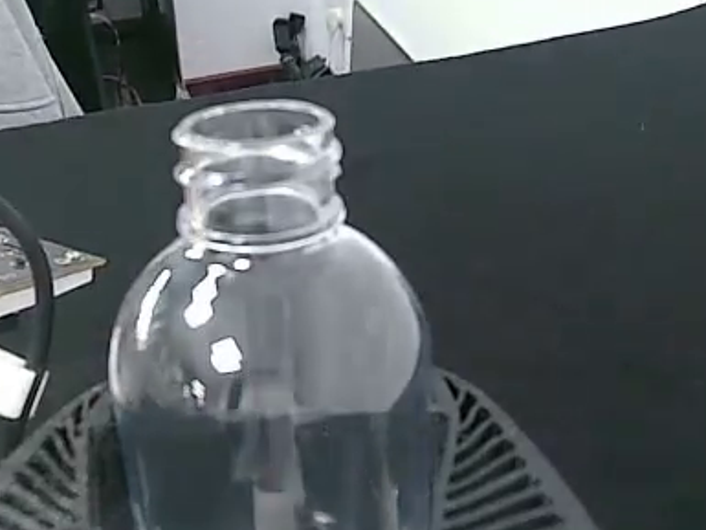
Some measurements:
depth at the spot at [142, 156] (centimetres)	41.2
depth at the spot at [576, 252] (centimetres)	35.2
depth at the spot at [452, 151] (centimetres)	40.6
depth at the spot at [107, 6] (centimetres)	126.8
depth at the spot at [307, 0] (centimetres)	125.7
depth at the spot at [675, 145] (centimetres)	40.6
